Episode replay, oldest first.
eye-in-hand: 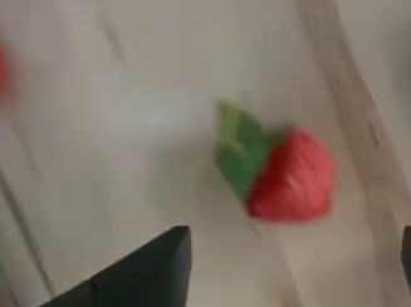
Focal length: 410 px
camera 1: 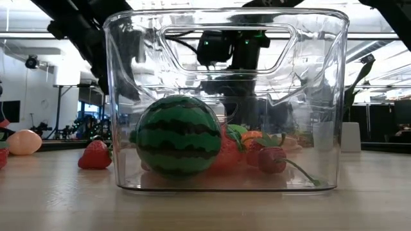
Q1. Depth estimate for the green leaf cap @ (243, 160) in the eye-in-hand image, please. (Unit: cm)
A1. 13.6 cm

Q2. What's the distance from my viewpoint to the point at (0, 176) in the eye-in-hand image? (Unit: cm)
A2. 15.1 cm

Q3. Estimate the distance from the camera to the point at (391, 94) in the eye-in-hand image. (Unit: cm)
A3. 13.6 cm

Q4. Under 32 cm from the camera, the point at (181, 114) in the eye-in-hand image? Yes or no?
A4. Yes

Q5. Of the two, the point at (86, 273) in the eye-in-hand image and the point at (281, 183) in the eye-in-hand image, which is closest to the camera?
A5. The point at (281, 183) in the eye-in-hand image

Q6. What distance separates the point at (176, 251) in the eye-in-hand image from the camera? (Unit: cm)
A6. 8.9 cm

